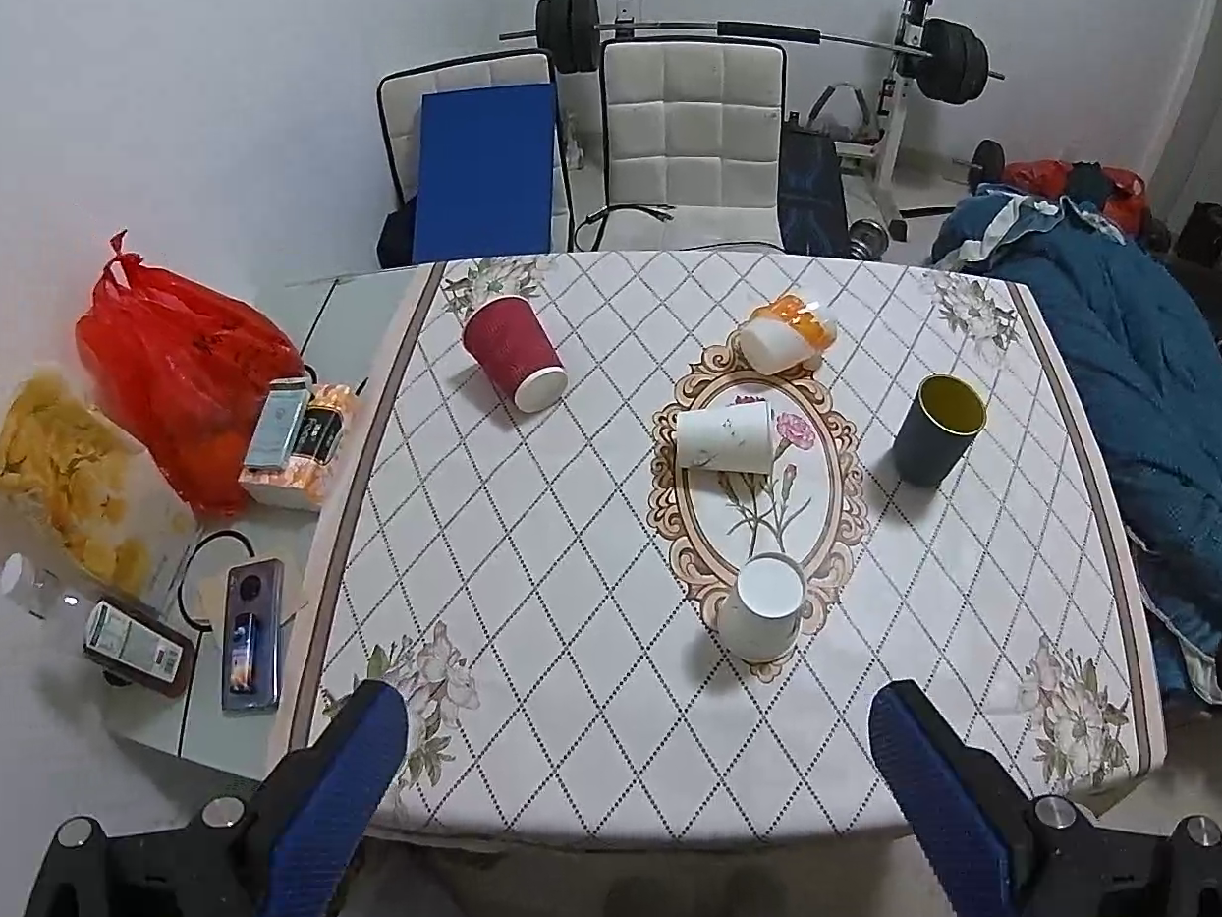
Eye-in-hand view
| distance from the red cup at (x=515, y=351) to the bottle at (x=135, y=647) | 0.499 meters |
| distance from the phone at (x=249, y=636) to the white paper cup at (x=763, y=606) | 0.494 meters |
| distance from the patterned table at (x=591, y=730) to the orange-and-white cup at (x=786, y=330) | 0.441 meters |
